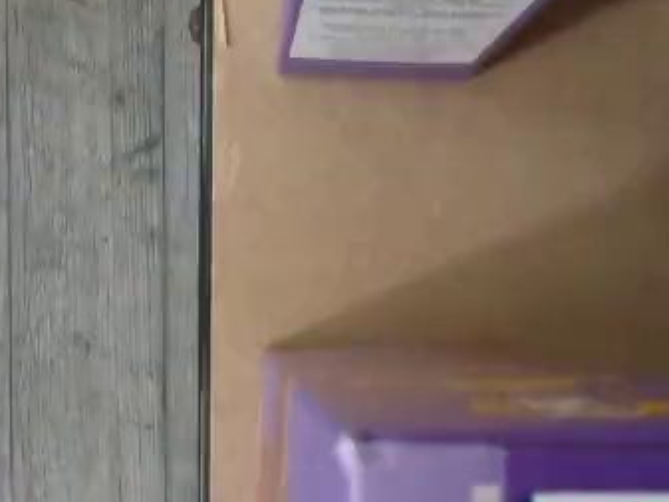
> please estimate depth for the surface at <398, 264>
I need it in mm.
~299 mm
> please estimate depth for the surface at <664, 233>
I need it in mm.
~303 mm
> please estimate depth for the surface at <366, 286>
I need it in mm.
~298 mm
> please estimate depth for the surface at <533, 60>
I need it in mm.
~301 mm
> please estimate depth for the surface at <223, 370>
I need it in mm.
~295 mm
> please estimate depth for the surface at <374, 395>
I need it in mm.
~136 mm
